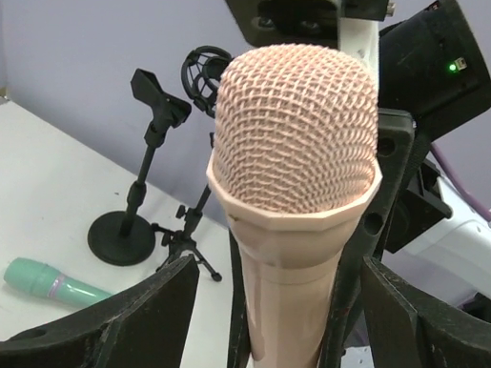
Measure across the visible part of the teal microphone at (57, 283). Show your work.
Actual size ≈ 3.7 cm
Edges: (53, 298), (61, 273)
Size in the image = √((61 - 53)² + (298 - 273)²) = 26 px
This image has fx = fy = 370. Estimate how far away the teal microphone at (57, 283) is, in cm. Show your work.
Distance from the camera = focal length · actual size / size in the image = 370 · 3.7 / 26 = 52.7 cm
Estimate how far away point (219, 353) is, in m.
0.621
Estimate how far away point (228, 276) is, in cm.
72.1
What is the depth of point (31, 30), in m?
0.650
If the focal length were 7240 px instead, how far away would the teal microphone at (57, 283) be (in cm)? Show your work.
Distance from the camera = focal length · actual size / size in the image = 7240 · 3.7 / 26 = 1030.3 cm
